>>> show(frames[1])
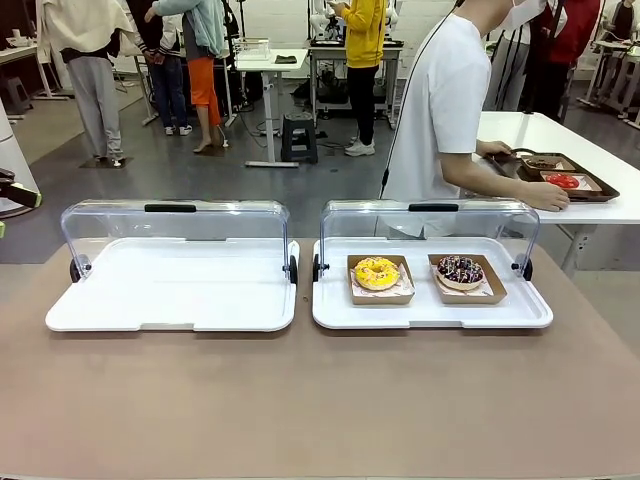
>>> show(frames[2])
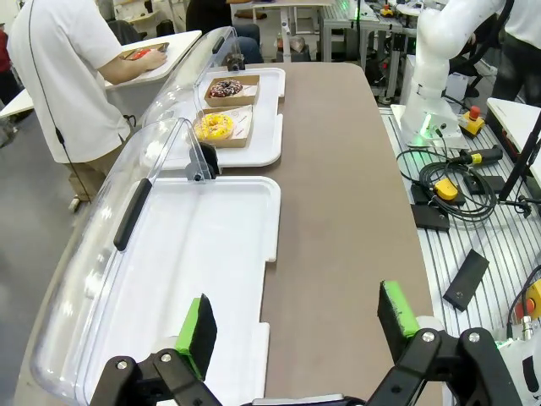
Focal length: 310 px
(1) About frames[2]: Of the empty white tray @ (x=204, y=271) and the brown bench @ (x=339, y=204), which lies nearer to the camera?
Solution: the empty white tray
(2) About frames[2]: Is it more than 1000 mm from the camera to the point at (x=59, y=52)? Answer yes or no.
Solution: no
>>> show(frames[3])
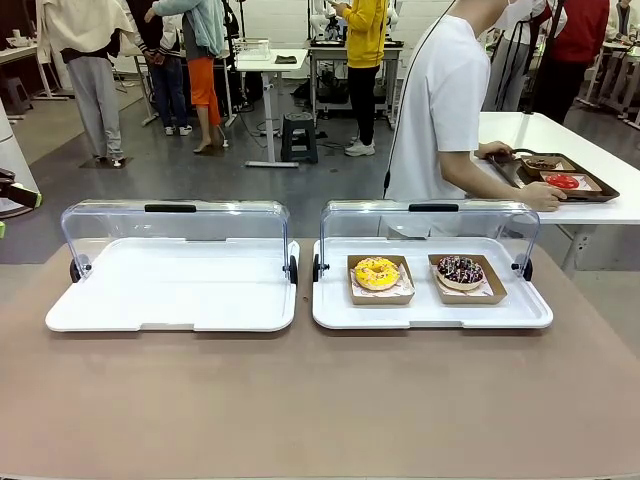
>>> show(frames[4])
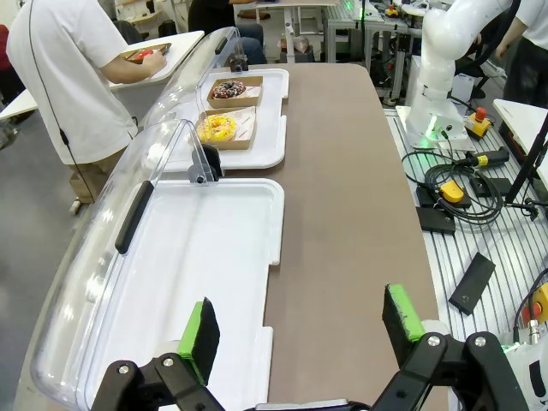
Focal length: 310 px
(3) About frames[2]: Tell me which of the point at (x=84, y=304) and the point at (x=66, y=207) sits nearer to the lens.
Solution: the point at (x=84, y=304)
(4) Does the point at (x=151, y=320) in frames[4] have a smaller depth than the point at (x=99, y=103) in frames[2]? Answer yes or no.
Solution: yes
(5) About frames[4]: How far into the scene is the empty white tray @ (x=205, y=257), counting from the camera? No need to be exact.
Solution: around 492 mm
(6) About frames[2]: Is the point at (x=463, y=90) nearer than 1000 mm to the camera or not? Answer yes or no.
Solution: no
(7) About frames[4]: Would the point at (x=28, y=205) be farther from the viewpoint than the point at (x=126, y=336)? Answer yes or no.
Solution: yes
